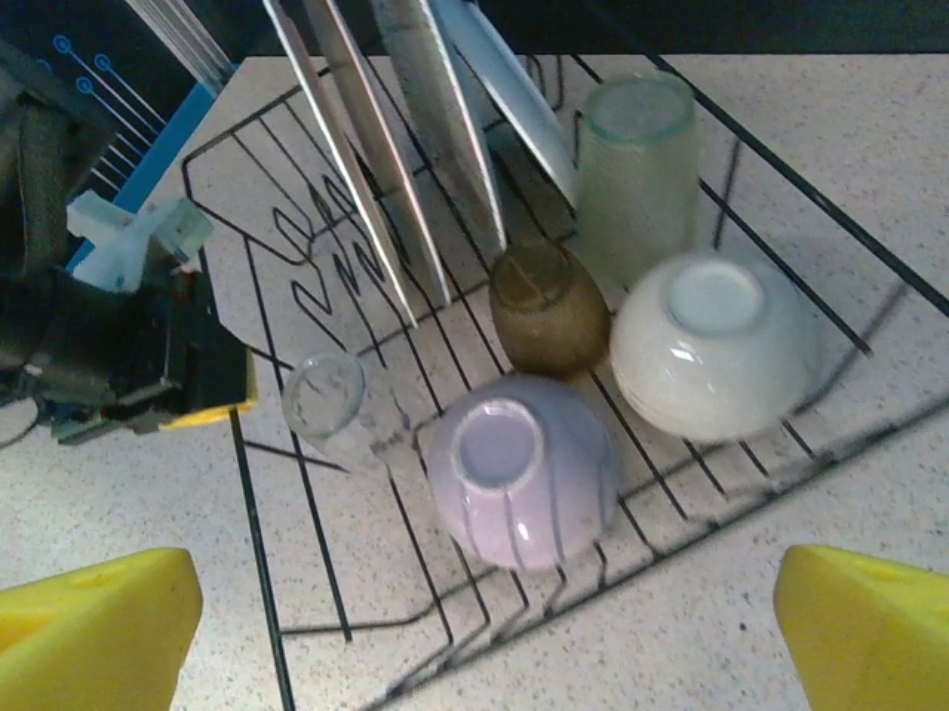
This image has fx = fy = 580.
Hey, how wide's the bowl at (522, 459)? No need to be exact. Measured across, the bowl at (522, 459) comes to 10 centimeters.
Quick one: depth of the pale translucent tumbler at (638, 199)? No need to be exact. Along the camera's viewing axis, the pale translucent tumbler at (638, 199) is 32 centimeters out.
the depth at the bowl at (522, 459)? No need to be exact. As far as I can tell, the bowl at (522, 459) is 29 centimeters from the camera.
